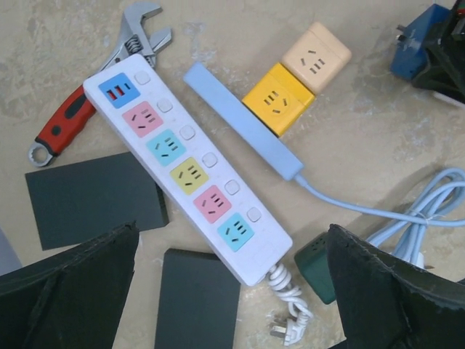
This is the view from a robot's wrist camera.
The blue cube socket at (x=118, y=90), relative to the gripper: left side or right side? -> left
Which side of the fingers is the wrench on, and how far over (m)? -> left 0.225 m
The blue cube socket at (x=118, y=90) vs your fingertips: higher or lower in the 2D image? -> higher
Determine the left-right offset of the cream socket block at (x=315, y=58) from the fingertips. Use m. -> right 0.079 m
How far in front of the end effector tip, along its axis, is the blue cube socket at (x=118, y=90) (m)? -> approximately 0.229 m
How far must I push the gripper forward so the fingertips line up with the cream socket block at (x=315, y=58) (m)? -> approximately 0.231 m
